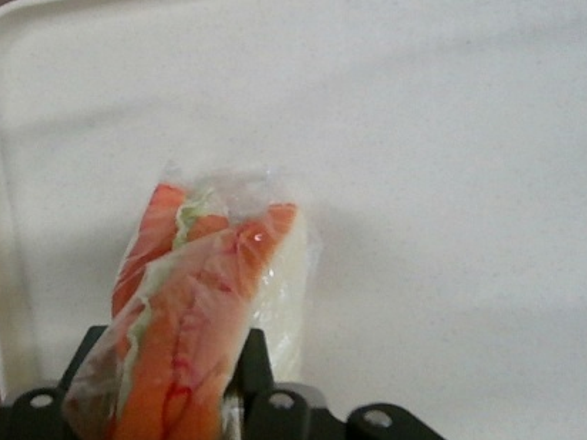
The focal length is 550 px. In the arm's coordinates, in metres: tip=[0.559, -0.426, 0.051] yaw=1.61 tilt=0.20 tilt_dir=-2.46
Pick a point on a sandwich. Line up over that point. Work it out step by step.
Sandwich: pixel (194, 313)
Spot straight below the gripper: (178, 355)
Error right in the image ≈ 0.010 m
Error up in the image ≈ 0.019 m
Image right, in the arm's axes = (cos(yaw), sin(yaw)) = (cos(1.61), sin(1.61)) = (-0.039, 0.999)
Image up, in the arm's axes = (-sin(yaw), cos(yaw)) = (-0.999, -0.039)
Move = error right · image right + error up · image up = 0.010 · (-0.039, 0.999) + 0.019 · (-0.999, -0.039) = (-0.019, 0.009) m
Goal = tip + move = (0.559, -0.426) + (-0.019, 0.009) = (0.540, -0.417) m
Length of the move = √((-0.019)² + 0.009²) = 0.021 m
Lined up before the move (within 0.02 m)? 0.021 ≥ 0.02, so no
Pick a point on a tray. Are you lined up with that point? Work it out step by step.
Tray: pixel (442, 114)
Spot straight below the gripper: (178, 355)
Error right in the image ≈ 0.089 m
Error up in the image ≈ 0.074 m
Image right, in the arm's axes = (cos(yaw), sin(yaw)) = (cos(1.61), sin(1.61)) = (-0.039, 0.999)
Image up, in the arm's axes = (-sin(yaw), cos(yaw)) = (-0.999, -0.039)
Move = error right · image right + error up · image up = 0.089 · (-0.039, 0.999) + 0.074 · (-0.999, -0.039) = (-0.077, 0.086) m
Goal = tip + move = (0.559, -0.426) + (-0.077, 0.086) = (0.482, -0.340) m
Length of the move = √((-0.077)² + 0.086²) = 0.115 m
Lined up (within 0.02 m)? 0.115 ≥ 0.02, so no
